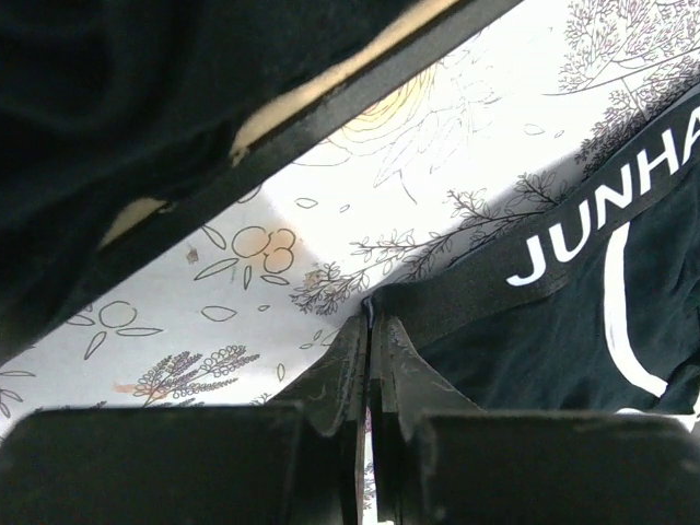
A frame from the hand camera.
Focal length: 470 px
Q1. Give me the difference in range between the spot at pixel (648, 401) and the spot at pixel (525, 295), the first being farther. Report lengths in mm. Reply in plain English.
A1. Estimated 102 mm.

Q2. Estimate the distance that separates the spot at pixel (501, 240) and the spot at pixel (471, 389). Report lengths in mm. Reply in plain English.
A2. Somewhere around 61 mm.

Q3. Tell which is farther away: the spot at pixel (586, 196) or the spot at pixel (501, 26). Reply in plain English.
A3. It would be the spot at pixel (586, 196).

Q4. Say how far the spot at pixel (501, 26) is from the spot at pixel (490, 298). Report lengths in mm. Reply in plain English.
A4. Approximately 80 mm.

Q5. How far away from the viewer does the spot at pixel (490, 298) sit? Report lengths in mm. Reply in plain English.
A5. Close to 152 mm.

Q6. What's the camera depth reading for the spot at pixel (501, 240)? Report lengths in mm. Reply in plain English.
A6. The camera is 149 mm from the spot at pixel (501, 240).

